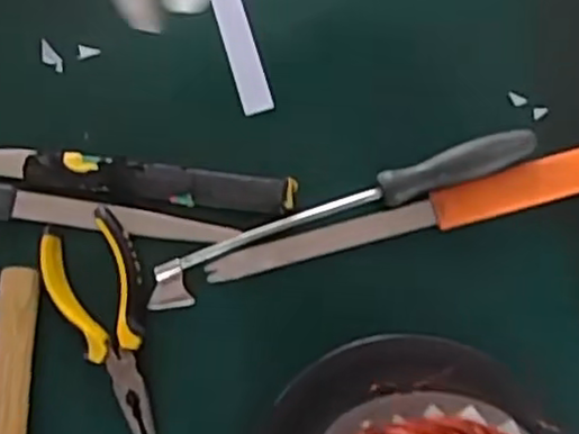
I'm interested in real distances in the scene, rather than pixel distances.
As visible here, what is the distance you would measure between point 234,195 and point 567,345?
0.768 feet

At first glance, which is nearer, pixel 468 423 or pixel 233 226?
pixel 468 423

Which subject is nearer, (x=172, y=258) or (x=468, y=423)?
(x=468, y=423)

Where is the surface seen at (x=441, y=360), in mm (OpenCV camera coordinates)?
(93, 88, 486)

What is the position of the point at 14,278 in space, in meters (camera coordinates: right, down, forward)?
(-0.179, 0.040, 0.489)

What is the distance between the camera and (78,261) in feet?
1.63

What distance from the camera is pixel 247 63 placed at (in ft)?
1.69

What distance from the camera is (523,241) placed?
0.51 meters

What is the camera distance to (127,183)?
505 mm

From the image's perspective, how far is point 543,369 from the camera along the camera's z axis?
0.50 m

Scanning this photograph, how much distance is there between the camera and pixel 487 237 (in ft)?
1.66

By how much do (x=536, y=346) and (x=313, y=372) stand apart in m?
0.14

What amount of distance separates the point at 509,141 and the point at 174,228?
22.6 centimetres

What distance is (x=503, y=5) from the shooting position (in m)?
0.59

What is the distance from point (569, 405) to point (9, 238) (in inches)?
14.71

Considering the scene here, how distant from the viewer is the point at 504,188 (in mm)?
508

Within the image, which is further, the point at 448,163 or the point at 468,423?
the point at 448,163

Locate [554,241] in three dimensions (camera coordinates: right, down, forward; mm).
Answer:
(172, 15, 514)

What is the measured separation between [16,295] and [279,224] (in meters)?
0.18

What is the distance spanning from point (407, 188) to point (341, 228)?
50 mm

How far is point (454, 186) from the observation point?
1.669ft
